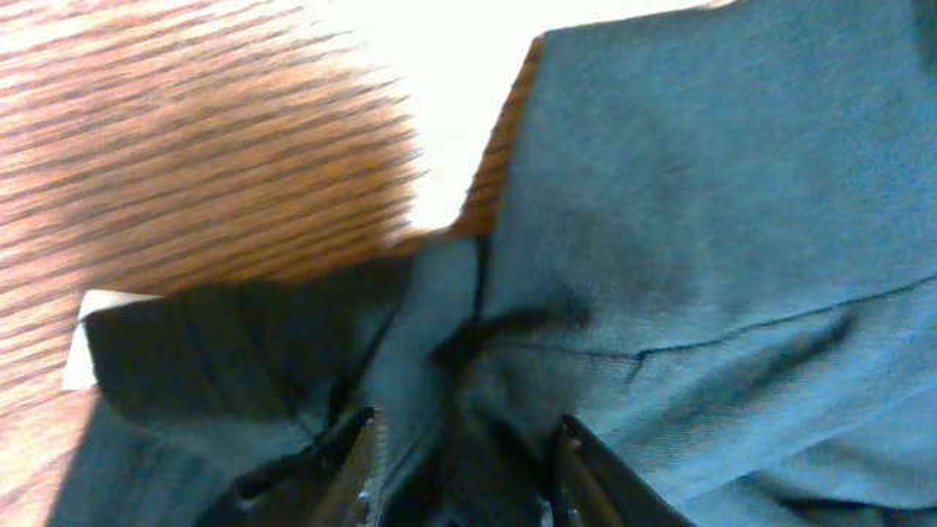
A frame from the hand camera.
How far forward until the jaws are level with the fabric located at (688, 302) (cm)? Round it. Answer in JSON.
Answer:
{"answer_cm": 3}
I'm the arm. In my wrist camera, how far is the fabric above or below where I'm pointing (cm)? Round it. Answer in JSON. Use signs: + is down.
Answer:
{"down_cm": -1}
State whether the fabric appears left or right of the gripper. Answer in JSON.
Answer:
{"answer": "right"}
